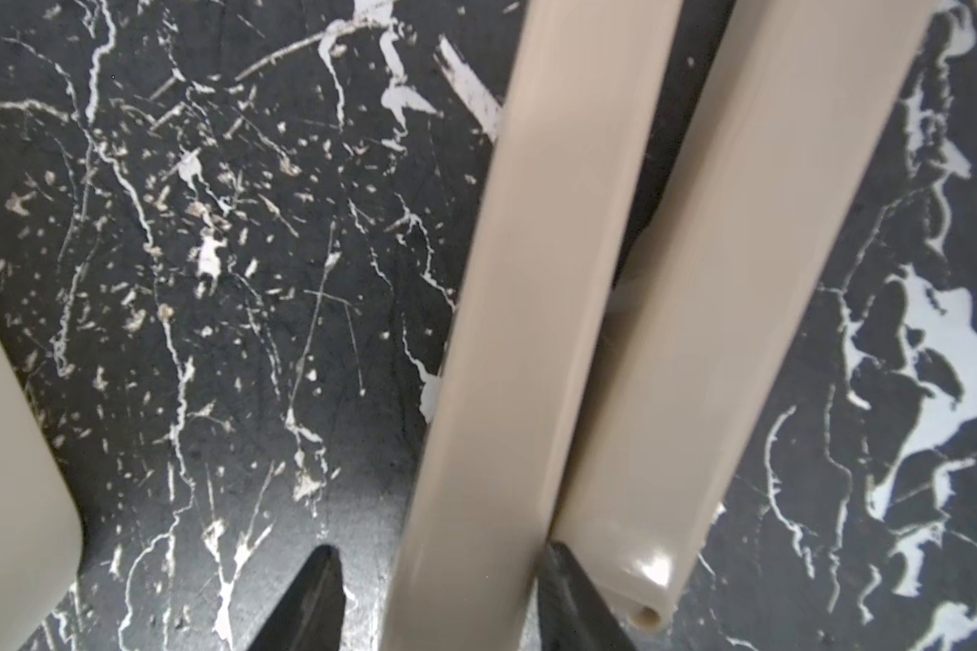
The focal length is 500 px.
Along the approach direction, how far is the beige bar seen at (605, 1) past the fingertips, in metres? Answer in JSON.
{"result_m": 0.037}
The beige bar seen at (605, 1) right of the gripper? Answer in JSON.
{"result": true}
